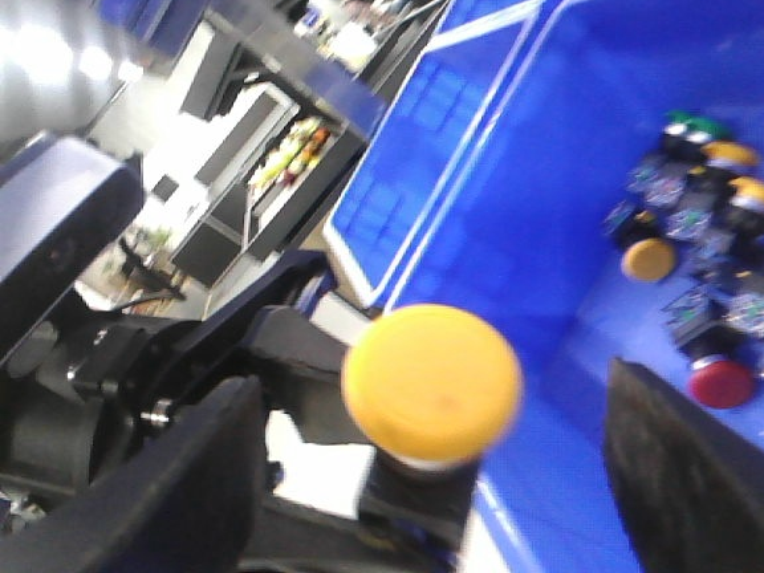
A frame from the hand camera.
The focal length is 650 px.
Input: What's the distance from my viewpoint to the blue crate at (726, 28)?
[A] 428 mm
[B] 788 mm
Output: [A]
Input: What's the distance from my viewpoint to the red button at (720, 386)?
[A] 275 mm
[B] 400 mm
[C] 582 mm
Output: [B]
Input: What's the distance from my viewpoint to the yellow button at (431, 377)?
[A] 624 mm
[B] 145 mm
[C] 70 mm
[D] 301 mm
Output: [B]
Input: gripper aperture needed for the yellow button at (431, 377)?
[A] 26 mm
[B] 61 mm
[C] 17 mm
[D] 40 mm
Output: [D]
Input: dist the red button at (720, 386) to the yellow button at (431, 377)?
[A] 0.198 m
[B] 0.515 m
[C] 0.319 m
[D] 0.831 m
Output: [C]
